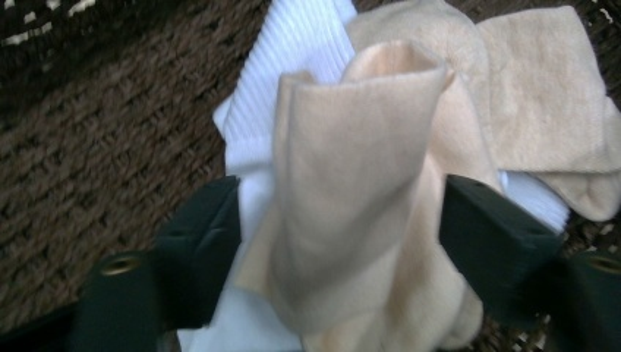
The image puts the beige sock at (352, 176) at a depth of 9 centimetres.
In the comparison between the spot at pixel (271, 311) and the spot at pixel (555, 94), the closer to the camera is the spot at pixel (271, 311).
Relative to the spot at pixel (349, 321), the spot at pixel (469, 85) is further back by 3 centimetres.
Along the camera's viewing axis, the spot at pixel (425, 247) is 13 centimetres out.
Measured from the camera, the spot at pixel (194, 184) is 15 centimetres away.
